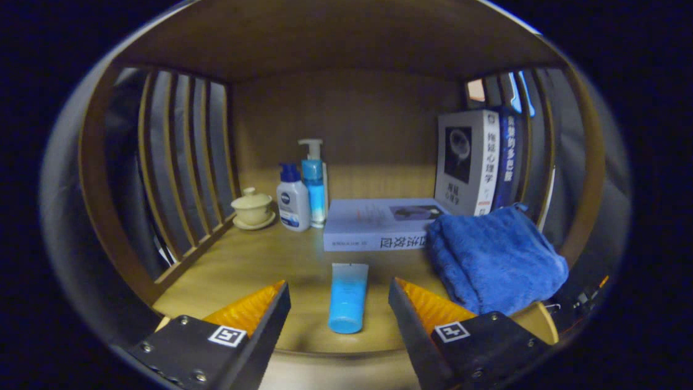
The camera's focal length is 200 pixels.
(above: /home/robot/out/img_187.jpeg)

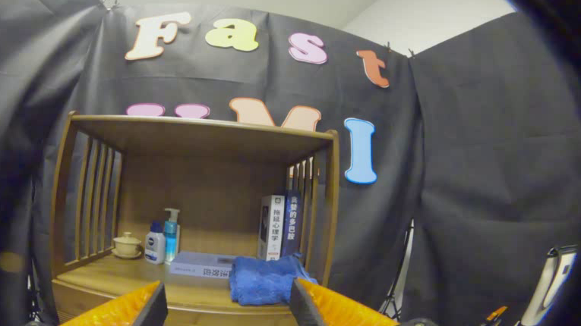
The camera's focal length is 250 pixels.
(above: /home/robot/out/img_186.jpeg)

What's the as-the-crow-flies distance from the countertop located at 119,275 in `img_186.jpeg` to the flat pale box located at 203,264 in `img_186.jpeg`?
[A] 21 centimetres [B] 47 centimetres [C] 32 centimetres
[A]
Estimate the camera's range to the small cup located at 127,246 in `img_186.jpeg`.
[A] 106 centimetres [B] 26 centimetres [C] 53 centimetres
[C]
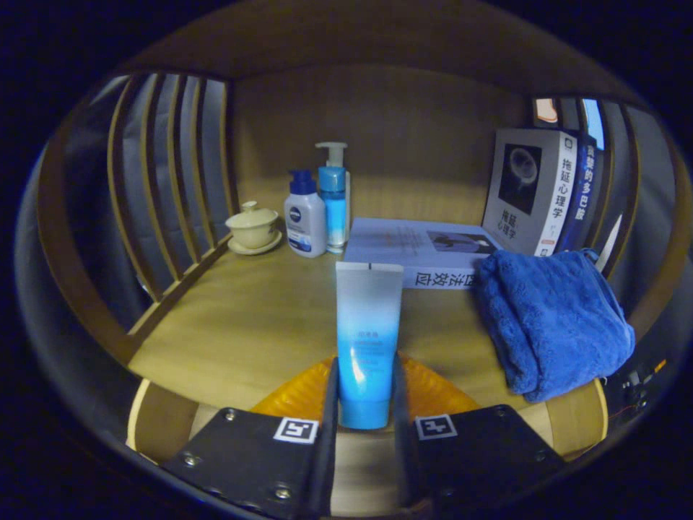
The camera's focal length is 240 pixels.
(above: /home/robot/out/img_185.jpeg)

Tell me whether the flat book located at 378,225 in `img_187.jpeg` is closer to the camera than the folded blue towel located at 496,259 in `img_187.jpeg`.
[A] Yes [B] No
[B]
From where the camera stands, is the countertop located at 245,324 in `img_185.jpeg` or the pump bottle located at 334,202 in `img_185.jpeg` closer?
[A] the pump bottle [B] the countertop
[B]
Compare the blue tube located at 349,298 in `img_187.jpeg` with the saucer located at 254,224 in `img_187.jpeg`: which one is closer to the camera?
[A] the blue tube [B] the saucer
[A]
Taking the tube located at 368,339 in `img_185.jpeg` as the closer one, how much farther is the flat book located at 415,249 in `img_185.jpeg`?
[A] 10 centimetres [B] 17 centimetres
[B]
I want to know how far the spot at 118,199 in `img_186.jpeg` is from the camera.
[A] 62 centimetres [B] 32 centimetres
[A]
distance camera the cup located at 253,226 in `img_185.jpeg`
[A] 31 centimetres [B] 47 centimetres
[A]
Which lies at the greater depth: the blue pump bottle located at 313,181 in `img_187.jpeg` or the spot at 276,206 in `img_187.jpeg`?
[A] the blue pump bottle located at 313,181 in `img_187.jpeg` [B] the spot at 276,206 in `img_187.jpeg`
[B]
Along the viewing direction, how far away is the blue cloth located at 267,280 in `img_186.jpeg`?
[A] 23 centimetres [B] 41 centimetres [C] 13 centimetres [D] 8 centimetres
[B]
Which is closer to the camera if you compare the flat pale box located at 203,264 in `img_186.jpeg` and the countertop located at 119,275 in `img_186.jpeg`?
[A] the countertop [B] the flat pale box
[A]
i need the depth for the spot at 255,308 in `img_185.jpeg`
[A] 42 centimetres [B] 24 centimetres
[B]
